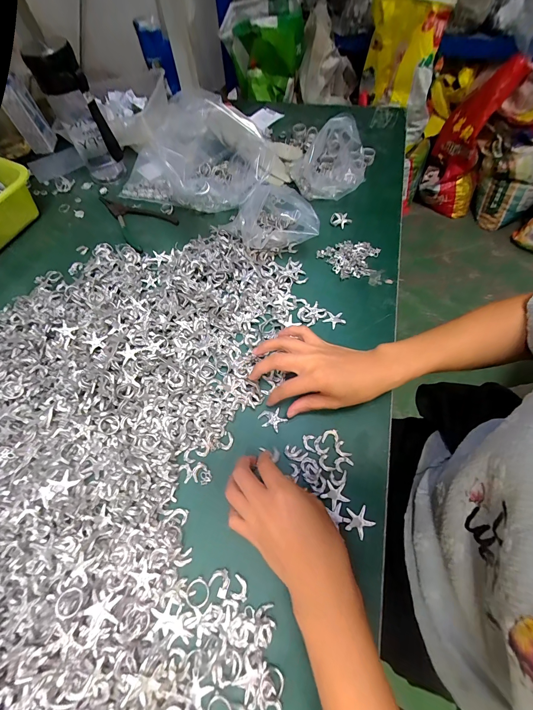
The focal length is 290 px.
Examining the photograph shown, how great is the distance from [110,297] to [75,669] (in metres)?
0.383

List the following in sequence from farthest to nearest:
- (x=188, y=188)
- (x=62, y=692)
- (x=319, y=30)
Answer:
(x=319, y=30) → (x=188, y=188) → (x=62, y=692)

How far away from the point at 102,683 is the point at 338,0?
6.008 feet

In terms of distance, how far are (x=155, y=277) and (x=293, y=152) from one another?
36.3 cm

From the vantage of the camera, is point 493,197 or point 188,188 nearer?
point 188,188

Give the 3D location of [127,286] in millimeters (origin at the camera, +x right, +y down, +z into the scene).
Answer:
(-202, -100, 426)

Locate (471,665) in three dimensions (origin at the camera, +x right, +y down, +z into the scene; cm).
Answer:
(20.5, 31.0, 29.3)

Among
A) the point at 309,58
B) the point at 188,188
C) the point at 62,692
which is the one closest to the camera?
the point at 62,692

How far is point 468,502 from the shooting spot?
0.260 meters

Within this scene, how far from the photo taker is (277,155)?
533 millimetres

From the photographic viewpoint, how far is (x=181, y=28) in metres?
0.525

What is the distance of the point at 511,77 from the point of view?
104.8 centimetres

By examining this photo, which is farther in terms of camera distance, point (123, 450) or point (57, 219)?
point (57, 219)

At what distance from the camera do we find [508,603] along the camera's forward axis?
7.25 inches

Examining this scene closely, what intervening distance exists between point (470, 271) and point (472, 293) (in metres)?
0.126

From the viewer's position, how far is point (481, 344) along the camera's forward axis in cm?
31.9

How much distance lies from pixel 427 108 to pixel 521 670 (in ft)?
5.706

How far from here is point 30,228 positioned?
0.511 meters

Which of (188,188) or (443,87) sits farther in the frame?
(443,87)

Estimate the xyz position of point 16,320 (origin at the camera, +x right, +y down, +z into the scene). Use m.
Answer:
(-0.348, -0.048, 0.408)

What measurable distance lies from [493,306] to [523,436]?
193 millimetres

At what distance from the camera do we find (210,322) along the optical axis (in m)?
0.391

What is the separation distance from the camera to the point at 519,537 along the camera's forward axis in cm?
18.8
